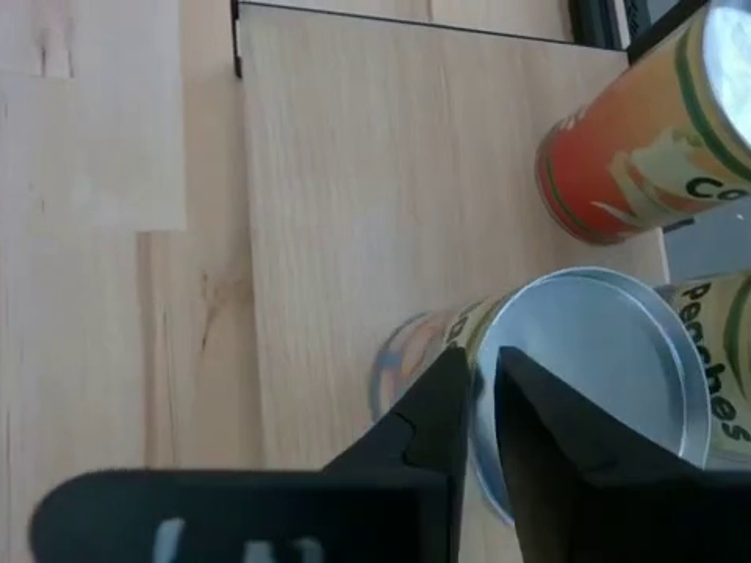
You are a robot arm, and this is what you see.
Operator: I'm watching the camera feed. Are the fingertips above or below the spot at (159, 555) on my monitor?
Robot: Above
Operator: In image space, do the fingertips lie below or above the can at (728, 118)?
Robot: Below
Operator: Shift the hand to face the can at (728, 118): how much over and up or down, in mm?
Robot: 79 millimeters right; 49 millimeters up
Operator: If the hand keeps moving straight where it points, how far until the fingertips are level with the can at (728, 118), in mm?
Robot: Approx. 66 millimeters
